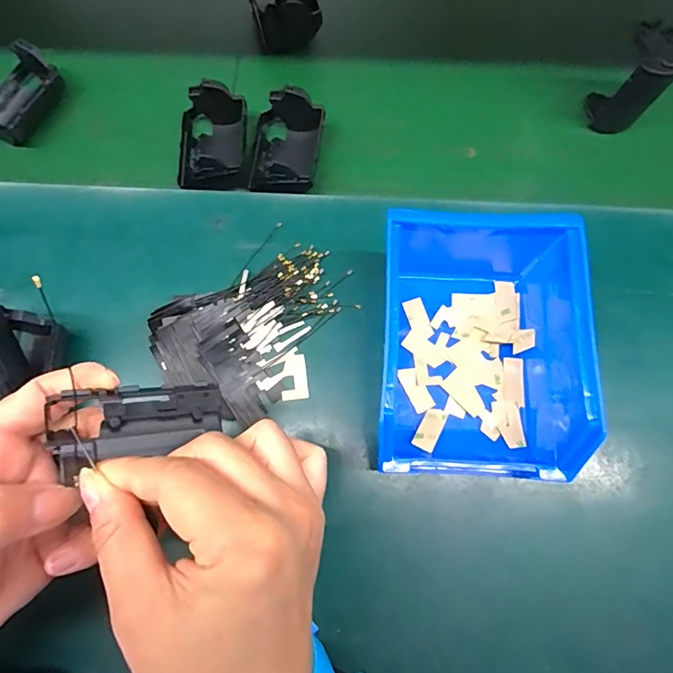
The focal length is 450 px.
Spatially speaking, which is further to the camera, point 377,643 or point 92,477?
point 377,643

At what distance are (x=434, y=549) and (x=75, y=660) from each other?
0.218m

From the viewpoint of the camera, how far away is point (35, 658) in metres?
0.254

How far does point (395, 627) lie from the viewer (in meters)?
0.259

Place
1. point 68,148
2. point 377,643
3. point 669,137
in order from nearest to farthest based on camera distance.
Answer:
point 377,643
point 669,137
point 68,148

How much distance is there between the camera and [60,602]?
0.270m

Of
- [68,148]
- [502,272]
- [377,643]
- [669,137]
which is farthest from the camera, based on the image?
[68,148]

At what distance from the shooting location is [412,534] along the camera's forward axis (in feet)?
0.896

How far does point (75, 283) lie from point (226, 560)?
0.875 feet

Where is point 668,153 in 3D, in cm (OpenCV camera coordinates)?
(25.9, -14.3, 34.7)

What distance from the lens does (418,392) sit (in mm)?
285

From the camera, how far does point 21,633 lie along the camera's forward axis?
0.259m

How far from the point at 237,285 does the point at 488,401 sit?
0.598ft

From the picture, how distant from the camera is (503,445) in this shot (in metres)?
0.274

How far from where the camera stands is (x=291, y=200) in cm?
32.4

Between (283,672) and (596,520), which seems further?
(596,520)

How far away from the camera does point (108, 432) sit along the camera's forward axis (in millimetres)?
185

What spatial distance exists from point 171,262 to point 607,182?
338mm

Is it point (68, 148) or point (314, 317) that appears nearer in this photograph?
point (314, 317)

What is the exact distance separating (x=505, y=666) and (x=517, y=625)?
2.2cm

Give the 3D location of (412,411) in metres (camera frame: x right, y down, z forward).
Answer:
(0.049, 0.048, 0.283)

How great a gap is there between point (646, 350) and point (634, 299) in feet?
0.116

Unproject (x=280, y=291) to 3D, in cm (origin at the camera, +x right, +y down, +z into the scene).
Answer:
(-3.8, -3.1, 30.5)
